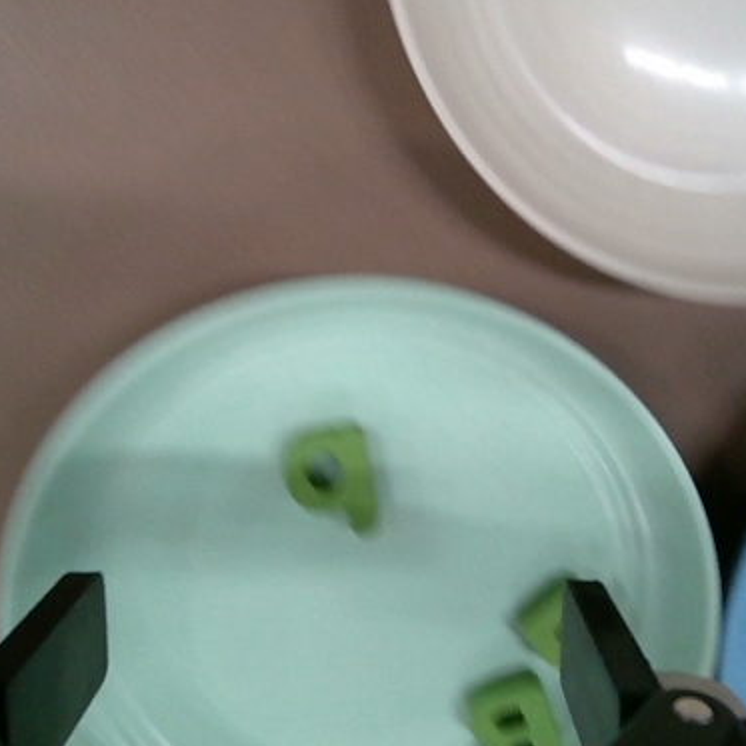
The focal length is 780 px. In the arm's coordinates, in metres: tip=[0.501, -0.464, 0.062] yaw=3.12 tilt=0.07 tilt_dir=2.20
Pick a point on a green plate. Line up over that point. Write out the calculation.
Green plate: at (301, 655)
Where the gripper would land: (339, 513)
Error right in the picture ≈ -0.014 m
Error up in the picture ≈ -0.048 m
Picture right, in the arm's axes = (cos(yaw), sin(yaw)) = (cos(3.12), sin(3.12)) = (-1.000, 0.022)
Picture up, in the arm's axes = (-sin(yaw), cos(yaw)) = (-0.022, -1.000)
Move = error right × picture right + error up × picture up = -0.014 × (-1.000, 0.022) + (-0.048) × (-0.022, -1.000) = (0.015, 0.048) m
Goal = tip + move = (0.501, -0.464) + (0.015, 0.048) = (0.516, -0.416) m
Length of the move = √(0.015² + 0.048²) = 0.050 m
Lined up to begin with (within 0.02 m)? 0.050 ≥ 0.02, so no
